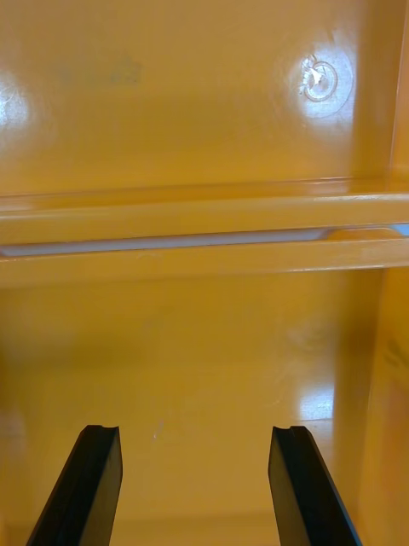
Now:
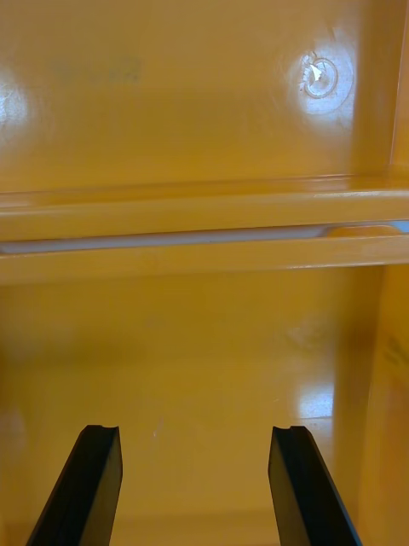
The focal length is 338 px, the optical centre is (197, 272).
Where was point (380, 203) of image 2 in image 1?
[380, 206]
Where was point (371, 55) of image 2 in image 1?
[371, 58]
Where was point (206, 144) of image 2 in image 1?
[206, 147]
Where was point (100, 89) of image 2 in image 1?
[100, 92]
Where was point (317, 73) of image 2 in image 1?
[317, 77]
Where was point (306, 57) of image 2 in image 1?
[306, 61]
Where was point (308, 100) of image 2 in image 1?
[307, 103]
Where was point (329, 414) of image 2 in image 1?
[329, 415]
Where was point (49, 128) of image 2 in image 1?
[50, 131]
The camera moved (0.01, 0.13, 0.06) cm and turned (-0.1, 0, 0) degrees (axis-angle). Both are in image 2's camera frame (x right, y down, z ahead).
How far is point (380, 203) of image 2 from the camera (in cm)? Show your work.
Match in image 1: (380, 206)
Lens distortion: small
Without the rotation = (380, 206) rotated by (0.1, 0, 0) degrees = (380, 205)
Disparity in y = 205 - 203 = 2 px, too small to triangulate
Depth by eye ≈ 16.2 cm
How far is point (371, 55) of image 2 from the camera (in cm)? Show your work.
Match in image 1: (371, 58)
Lens distortion: too large to triangulate
Depth by eye ≈ 19.1 cm
